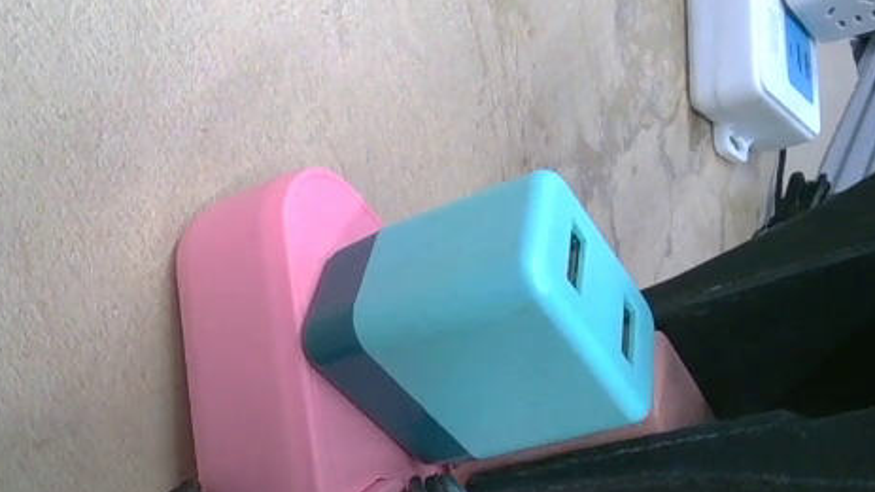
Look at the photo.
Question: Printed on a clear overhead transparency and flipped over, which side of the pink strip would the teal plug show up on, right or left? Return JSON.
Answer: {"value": "left"}

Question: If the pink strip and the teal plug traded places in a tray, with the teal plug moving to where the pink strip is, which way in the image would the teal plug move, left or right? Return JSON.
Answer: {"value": "left"}

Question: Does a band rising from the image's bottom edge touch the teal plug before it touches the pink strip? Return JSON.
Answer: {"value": "no"}

